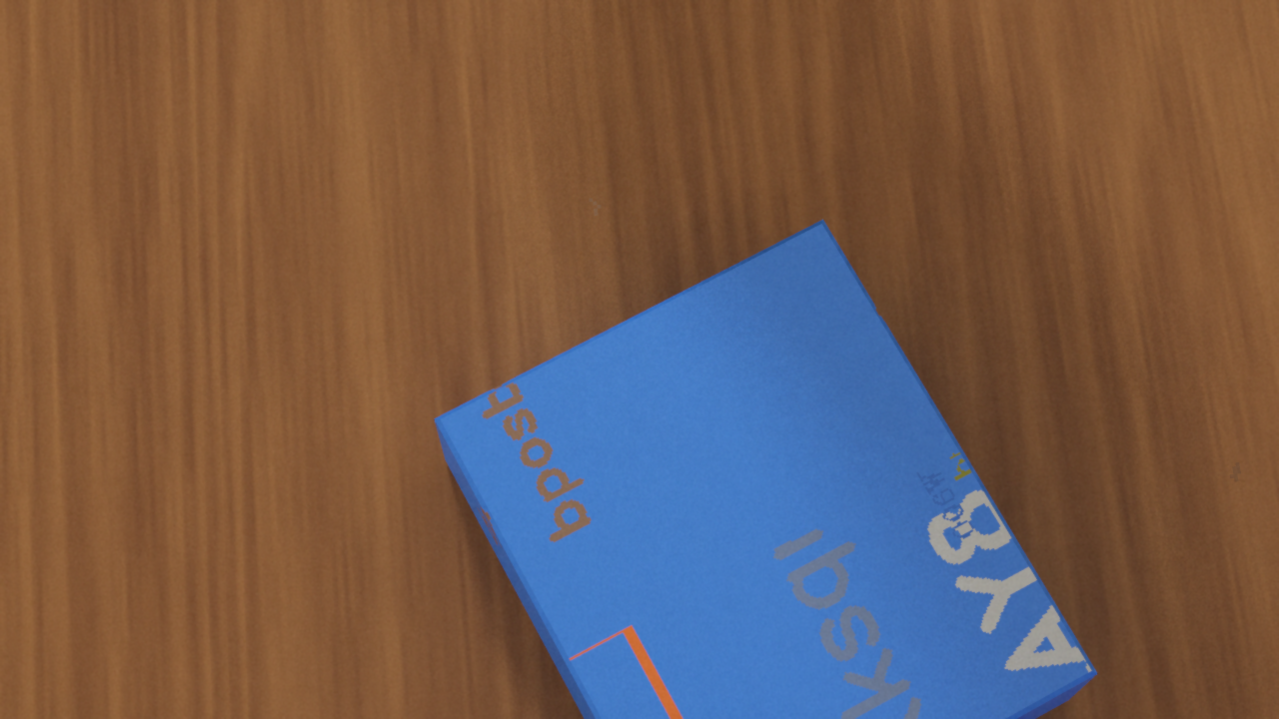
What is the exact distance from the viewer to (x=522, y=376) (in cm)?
39.3

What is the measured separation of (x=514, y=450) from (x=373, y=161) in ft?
0.24

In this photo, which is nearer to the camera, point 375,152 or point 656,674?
point 656,674

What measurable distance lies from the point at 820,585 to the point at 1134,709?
2.51 inches

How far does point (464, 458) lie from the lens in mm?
389

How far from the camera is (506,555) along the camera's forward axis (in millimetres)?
388

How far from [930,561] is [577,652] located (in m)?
0.06

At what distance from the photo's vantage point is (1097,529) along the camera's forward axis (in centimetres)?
41.4

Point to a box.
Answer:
(757, 515)

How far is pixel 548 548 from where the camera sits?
0.38 m

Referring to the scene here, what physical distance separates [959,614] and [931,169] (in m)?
0.09

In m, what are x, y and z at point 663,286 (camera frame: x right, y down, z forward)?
(0.004, -0.013, 0.427)

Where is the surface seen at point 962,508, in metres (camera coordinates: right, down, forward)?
(0.052, 0.024, 0.387)

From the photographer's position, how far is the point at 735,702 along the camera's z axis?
14.85 inches

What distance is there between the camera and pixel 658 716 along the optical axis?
0.38 m

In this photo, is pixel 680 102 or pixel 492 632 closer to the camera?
pixel 492 632

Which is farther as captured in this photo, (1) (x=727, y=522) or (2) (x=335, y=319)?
(2) (x=335, y=319)

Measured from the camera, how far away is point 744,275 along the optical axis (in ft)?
1.31
